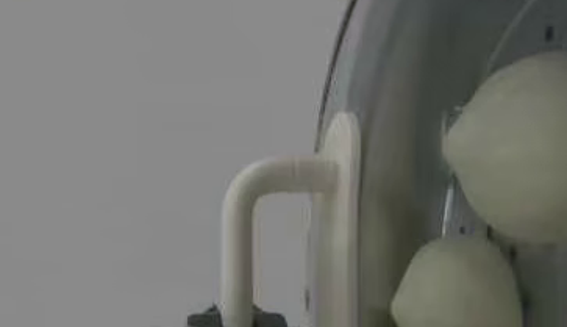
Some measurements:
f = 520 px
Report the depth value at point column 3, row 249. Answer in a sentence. From the viewpoint of this photo, point column 3, row 249 is 0.51 meters away.
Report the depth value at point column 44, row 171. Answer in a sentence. From the viewpoint of this photo, point column 44, row 171 is 0.52 meters away.
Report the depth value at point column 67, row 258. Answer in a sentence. From the viewpoint of this photo, point column 67, row 258 is 0.52 meters away.
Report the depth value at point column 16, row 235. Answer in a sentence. From the viewpoint of this photo, point column 16, row 235 is 0.51 meters away.
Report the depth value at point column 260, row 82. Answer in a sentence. From the viewpoint of this photo, point column 260, row 82 is 0.55 meters away.
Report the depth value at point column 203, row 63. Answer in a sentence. From the viewpoint of this photo, point column 203, row 63 is 0.54 meters away.
